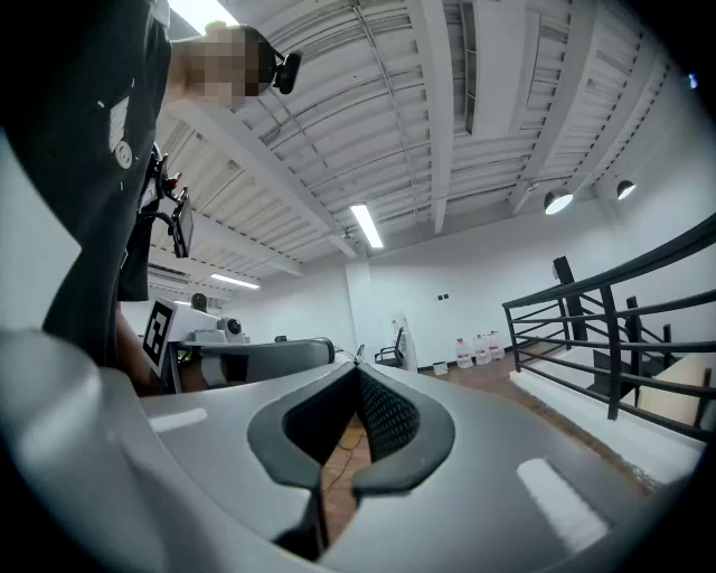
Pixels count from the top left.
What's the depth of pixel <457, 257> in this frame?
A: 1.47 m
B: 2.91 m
B

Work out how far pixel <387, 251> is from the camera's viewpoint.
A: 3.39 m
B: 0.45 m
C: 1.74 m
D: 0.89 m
A

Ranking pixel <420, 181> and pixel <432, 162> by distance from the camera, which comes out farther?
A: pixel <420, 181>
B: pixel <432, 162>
A

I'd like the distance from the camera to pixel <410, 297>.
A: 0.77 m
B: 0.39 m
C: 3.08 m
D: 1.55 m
C

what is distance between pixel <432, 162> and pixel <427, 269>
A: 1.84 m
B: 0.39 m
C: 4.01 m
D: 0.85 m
A

